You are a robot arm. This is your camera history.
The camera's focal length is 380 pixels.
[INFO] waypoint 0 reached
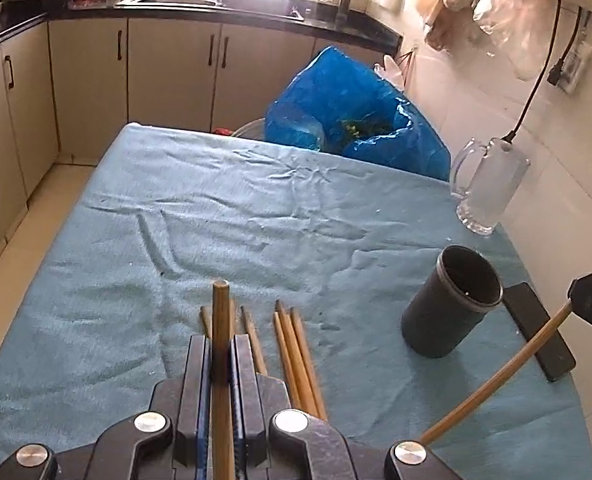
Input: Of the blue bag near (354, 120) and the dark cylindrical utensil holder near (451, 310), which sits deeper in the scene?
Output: the blue bag
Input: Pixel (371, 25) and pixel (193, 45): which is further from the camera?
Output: pixel (371, 25)
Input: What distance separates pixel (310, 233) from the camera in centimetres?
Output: roughly 49.8 cm
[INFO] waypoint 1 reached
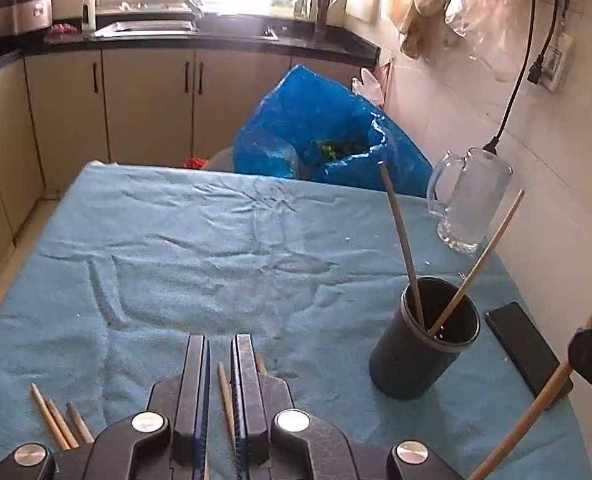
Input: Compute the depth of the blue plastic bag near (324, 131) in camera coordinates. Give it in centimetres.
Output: roughly 89.4 cm
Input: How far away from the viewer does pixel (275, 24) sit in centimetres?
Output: roughly 171.4 cm
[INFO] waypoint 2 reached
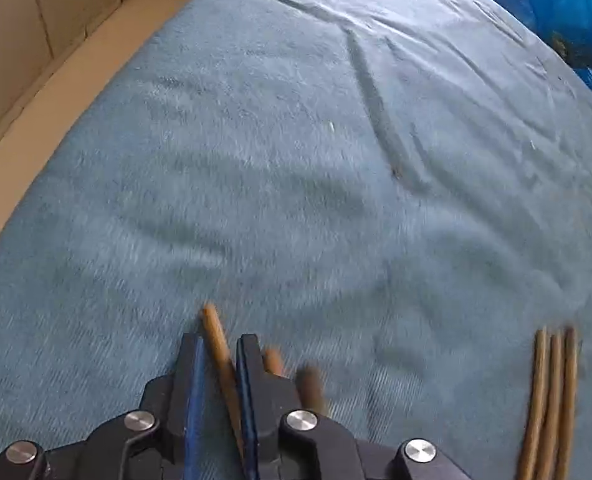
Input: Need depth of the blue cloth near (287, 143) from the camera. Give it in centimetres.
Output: roughly 16.1 cm
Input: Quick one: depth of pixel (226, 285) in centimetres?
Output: roughly 13.2 cm
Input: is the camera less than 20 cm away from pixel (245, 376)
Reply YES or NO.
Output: YES
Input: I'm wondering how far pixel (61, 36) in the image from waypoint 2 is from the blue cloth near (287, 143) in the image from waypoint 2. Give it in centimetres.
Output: roughly 109.3 cm
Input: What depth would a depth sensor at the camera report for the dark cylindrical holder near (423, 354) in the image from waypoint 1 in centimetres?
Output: roughly 31.0 cm
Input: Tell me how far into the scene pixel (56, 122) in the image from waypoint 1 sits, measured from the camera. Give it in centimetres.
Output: roughly 135.8 cm
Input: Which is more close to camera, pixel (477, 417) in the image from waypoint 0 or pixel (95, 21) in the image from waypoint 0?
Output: pixel (477, 417) in the image from waypoint 0
